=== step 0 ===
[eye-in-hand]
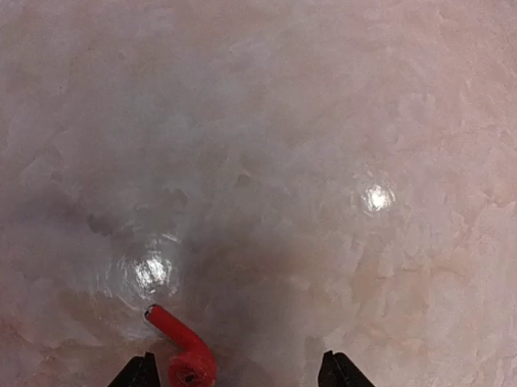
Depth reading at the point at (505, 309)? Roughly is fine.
About 14 centimeters.

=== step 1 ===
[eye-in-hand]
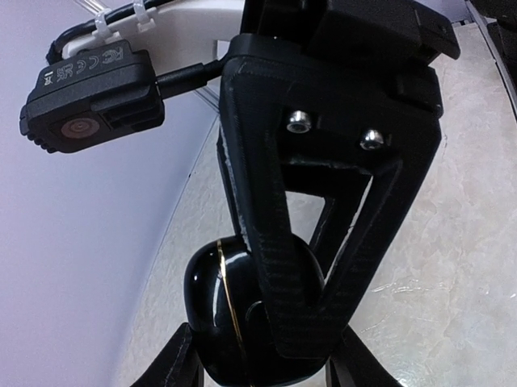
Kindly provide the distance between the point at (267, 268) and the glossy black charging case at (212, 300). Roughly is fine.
About 2 centimeters.

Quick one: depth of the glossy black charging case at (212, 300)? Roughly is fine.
About 8 centimeters.

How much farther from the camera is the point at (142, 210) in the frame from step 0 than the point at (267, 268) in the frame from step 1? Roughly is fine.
5 centimeters.

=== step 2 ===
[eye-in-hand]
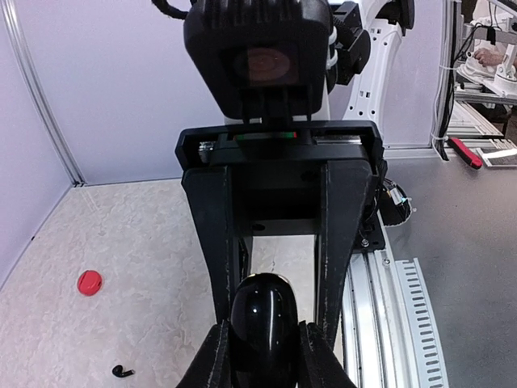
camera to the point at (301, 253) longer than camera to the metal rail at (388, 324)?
Yes.

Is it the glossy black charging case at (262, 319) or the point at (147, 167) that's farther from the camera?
The point at (147, 167).

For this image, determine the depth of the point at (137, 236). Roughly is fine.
About 52 centimeters.

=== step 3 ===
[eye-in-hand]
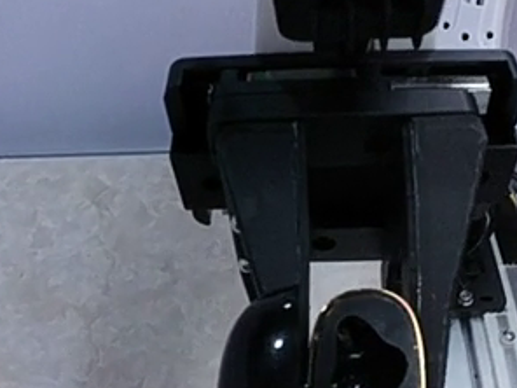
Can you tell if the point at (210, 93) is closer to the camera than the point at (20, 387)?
Yes.

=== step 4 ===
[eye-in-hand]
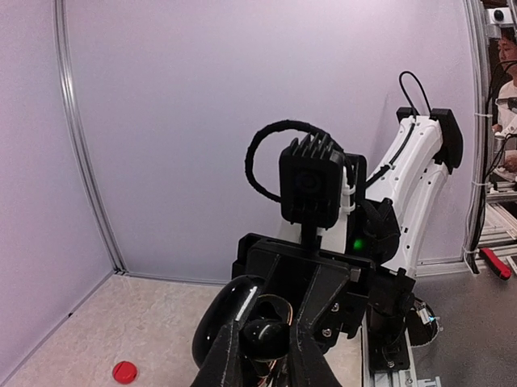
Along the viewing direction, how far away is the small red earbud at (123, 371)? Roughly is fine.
About 42 centimeters.

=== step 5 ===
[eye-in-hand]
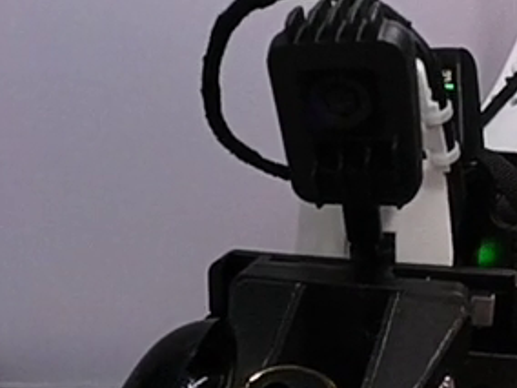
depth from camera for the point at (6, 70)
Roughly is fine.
About 69 centimeters.

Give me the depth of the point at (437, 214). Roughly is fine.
About 19 centimeters.

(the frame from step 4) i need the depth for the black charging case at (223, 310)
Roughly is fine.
About 11 centimeters.

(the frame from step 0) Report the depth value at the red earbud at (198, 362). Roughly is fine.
About 10 centimeters.

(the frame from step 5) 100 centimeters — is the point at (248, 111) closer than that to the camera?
Yes.

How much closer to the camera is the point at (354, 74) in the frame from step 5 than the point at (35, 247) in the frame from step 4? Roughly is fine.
41 centimeters.

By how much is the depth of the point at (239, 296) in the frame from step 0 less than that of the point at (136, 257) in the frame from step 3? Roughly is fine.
42 centimeters.

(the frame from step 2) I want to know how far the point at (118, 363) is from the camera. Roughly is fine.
About 32 centimeters.

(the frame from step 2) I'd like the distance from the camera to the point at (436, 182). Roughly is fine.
About 51 centimeters.

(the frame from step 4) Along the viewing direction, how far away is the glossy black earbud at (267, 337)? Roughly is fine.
About 8 centimeters.

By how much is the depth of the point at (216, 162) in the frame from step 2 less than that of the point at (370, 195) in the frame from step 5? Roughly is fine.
5 centimeters.

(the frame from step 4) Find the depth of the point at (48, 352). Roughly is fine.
About 46 centimeters.

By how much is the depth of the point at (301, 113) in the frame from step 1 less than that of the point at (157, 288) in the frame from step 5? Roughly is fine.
68 centimeters.

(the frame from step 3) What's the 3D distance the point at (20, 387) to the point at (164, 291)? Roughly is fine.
About 14 centimeters.

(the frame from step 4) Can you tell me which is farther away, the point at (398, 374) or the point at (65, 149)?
The point at (65, 149).

